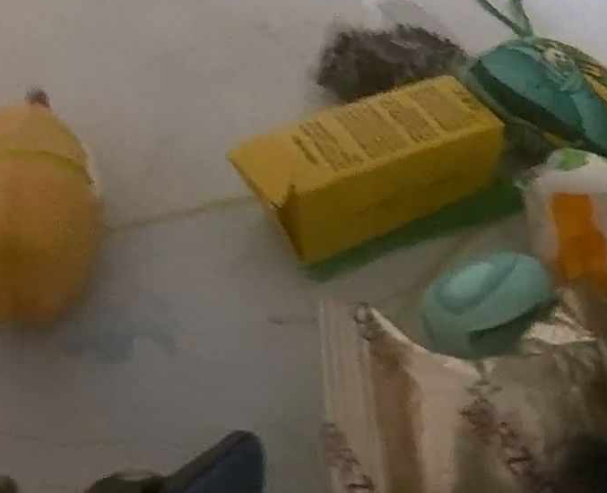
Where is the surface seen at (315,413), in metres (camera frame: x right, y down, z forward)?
(0.002, 0.045, 0.179)

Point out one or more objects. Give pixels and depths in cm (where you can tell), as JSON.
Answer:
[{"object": "yellow plush toy", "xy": [20, 222]}, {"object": "crumpled silver foil packet", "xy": [463, 445], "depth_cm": 11.8}, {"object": "pale table", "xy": [95, 33], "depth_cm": 27.8}, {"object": "green patterned pouch", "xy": [570, 96]}, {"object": "yellow carton", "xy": [374, 154]}]

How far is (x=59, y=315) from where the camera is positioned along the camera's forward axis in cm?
19.8

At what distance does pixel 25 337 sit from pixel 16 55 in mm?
144

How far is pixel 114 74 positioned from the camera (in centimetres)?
26.1

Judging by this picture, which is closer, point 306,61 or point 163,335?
point 163,335

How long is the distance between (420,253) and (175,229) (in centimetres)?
7.9

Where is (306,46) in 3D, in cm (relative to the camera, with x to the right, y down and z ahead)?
(-0.1, -8.2, 26.8)

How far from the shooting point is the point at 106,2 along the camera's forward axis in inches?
11.54

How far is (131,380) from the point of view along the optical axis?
0.19 metres

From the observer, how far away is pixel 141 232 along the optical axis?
21.5cm

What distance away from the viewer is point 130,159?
0.23m

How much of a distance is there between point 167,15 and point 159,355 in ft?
0.54

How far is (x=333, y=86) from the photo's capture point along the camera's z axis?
25.2 centimetres

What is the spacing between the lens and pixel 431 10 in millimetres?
281

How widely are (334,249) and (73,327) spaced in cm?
8.5

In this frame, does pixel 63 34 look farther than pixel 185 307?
Yes
